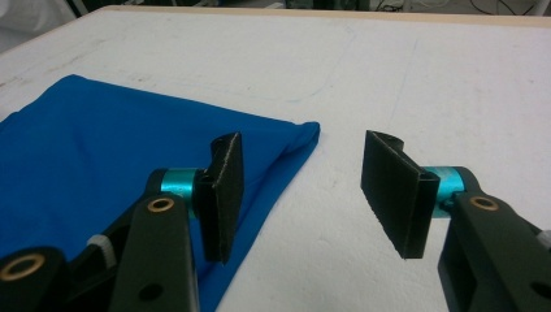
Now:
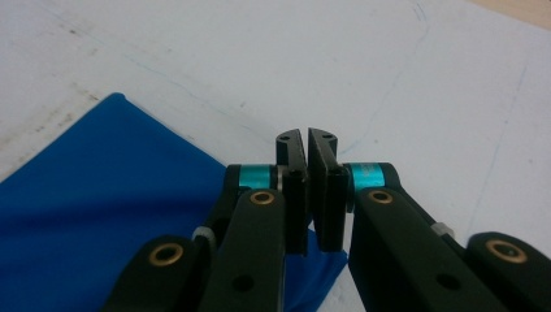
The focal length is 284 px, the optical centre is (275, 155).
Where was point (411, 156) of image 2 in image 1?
[354, 88]
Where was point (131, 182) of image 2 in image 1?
[190, 127]
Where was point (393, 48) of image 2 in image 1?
[335, 47]
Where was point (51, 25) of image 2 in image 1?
[126, 80]
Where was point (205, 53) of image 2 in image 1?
[222, 72]
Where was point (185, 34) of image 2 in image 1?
[208, 67]
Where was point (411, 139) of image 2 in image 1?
[353, 81]
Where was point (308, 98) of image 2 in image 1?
[288, 77]
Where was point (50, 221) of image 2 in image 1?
[145, 154]
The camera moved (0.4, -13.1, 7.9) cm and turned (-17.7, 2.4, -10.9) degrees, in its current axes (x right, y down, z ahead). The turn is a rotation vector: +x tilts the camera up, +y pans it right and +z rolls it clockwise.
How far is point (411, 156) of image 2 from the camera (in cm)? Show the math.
In image 1: (354, 88)
Lens distortion: small
With the camera's turn undone = (354, 88) rotated by (17.7, -2.4, 10.9) degrees = (372, 5)
Disparity in y = 5 - 156 = -151 px
Pixels from centre = 5 - 155 = -150 px
Depth = (focal length * move down - pixels from centre * move ahead) / disparity = (284 * (-13.1) - (-150) * 7.9) / (-151) = (-3720.4 - (-1185)) / (-151) = -2535.4 / (-151) = 16.8 cm
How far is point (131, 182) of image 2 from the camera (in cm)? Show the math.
In image 1: (190, 127)
Lens distortion: small
With the camera's turn undone = (190, 127) rotated by (17.7, -2.4, 10.9) degrees = (185, 13)
Disparity in y = 13 - 182 = -169 px
Pixels from centre = 13 - 155 = -142 px
Depth = (focal length * move down - pixels from centre * move ahead) / disparity = (284 * (-13.1) - (-142) * 7.9) / (-169) = (-3720.4 - (-1121.8)) / (-169) = -2598.6 / (-169) = 15.4 cm
